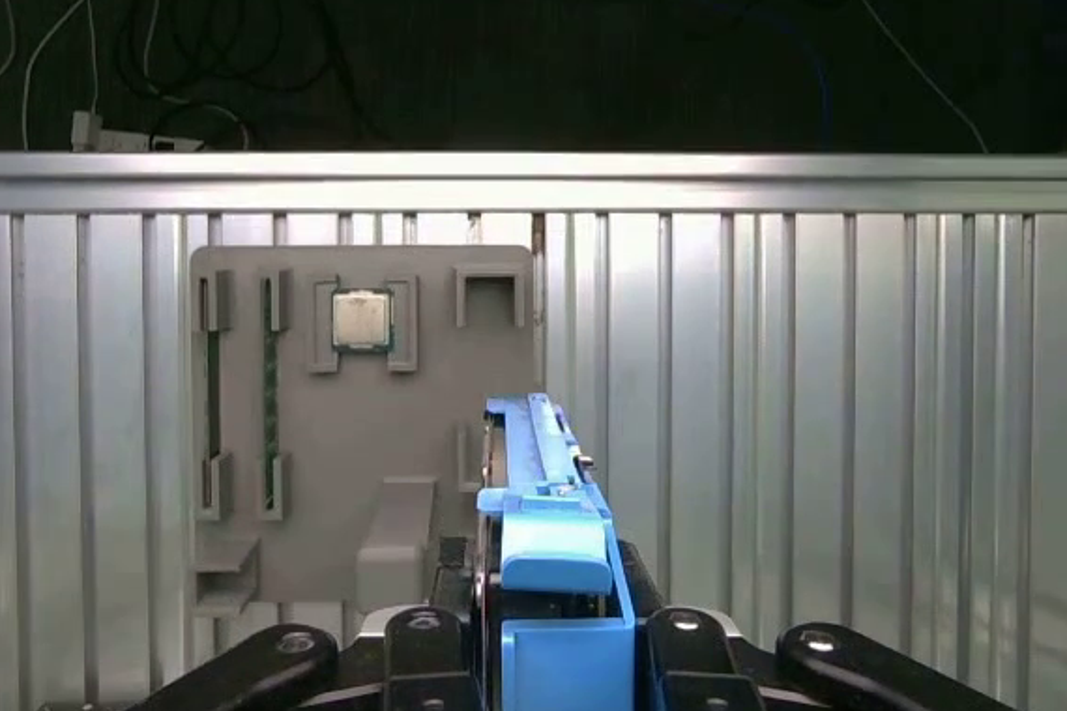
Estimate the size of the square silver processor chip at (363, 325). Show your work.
Real size ≈ 3.5 cm
Endpoints: (363, 290), (363, 350)
Apparent size = 350 - 290 = 60 px
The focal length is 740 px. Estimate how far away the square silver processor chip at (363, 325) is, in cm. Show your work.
Depth = focal length * real size / apparent size = 740 * 3.5 / 60 = 43.2 cm
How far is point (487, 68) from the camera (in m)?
1.277
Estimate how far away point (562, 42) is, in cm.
128.1
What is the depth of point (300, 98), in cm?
127.0
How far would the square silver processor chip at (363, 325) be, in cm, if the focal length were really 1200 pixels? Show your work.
Depth = focal length * real size / apparent size = 1200 * 3.5 / 60 = 70.0 cm
